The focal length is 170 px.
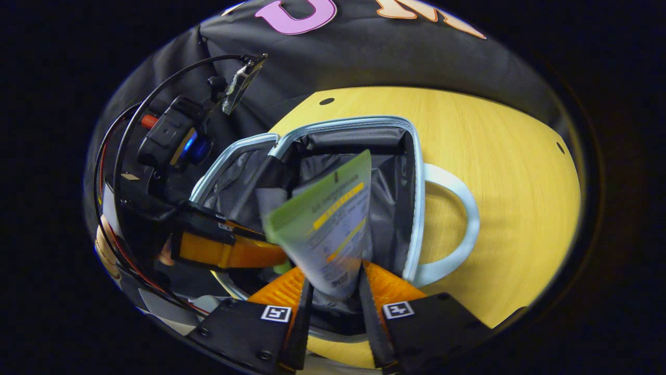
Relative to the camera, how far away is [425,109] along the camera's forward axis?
1.063ft

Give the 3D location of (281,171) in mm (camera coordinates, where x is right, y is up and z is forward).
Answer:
(-87, 45, 274)

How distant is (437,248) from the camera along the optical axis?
174 mm

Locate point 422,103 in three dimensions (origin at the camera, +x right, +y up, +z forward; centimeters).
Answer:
(24.6, 28.1, 34.1)

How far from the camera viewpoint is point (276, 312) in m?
0.060

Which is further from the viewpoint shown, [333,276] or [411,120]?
[411,120]

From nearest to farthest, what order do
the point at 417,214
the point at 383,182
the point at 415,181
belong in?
the point at 417,214 → the point at 415,181 → the point at 383,182

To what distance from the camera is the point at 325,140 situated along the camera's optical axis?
280 mm

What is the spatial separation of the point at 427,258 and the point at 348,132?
9.46 inches

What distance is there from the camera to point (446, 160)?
235 millimetres

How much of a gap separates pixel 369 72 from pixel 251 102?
0.594m

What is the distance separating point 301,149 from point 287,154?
0.034m

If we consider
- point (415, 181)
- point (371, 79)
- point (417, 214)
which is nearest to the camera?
point (417, 214)

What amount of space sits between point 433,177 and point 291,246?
7.58 inches

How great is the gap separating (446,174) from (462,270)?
0.478ft

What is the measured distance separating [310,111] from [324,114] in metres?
0.090

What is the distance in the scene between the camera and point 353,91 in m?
0.491

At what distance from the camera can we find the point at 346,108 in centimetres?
43.2

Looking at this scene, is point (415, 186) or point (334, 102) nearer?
point (415, 186)

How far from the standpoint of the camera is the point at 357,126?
0.239 meters

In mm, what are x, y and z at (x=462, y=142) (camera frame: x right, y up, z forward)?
(257, 116, 240)

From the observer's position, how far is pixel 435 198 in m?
0.211

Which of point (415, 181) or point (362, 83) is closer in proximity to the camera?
point (415, 181)
